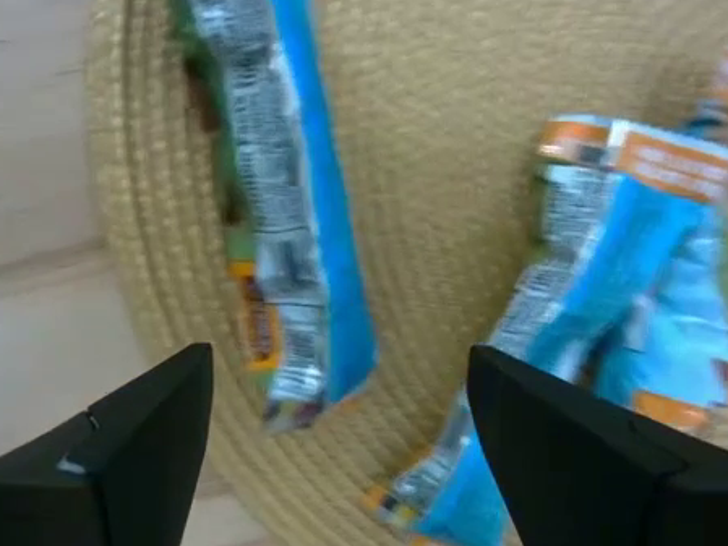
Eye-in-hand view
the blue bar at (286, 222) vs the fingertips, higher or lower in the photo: higher
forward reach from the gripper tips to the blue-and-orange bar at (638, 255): 26 mm
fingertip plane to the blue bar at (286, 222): 16 mm
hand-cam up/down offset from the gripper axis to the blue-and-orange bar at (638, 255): 16 mm up
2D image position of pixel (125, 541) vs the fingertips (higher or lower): lower
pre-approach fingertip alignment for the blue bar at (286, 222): 12 mm to the left, 27 mm up
